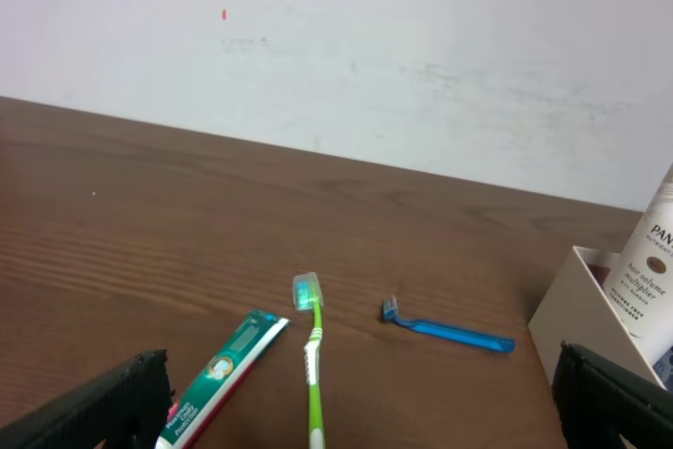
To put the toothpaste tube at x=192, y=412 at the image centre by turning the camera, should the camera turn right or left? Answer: Left.
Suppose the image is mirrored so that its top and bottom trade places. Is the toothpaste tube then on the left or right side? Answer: Left.
